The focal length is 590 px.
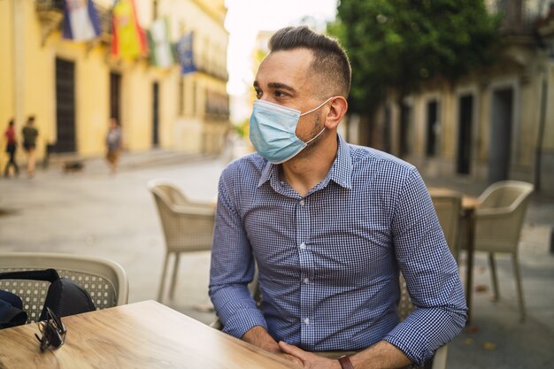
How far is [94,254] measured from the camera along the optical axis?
652 cm

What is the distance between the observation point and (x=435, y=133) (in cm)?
2317

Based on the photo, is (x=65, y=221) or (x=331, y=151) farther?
(x=65, y=221)

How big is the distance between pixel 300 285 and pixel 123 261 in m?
4.53

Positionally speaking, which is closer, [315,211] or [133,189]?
[315,211]

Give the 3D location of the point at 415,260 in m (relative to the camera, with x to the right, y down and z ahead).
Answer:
(0.45, 0.25, 1.92)

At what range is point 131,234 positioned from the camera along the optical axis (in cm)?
782

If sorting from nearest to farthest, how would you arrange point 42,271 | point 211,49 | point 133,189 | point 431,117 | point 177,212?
point 42,271 → point 177,212 → point 133,189 → point 431,117 → point 211,49

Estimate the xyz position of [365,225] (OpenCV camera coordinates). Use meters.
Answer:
(0.29, 0.13, 1.94)

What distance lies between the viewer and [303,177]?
2.09 meters

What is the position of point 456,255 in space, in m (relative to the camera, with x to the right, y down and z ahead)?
(1.18, 0.47, 3.89)

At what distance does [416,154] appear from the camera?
80.9 ft

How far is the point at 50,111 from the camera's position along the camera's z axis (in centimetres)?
1986

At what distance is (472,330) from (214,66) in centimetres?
4175

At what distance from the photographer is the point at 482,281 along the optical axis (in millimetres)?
5562

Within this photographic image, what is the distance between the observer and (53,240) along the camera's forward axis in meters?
7.28

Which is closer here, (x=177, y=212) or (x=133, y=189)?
(x=177, y=212)

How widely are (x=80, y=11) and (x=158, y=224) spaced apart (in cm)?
1042

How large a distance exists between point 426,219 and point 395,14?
1410 centimetres

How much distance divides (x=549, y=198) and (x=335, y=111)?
43.1ft

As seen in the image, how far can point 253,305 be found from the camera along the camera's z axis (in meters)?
2.10

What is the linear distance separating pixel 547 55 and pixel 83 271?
14985mm

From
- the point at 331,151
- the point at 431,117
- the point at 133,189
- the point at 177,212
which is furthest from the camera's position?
the point at 431,117
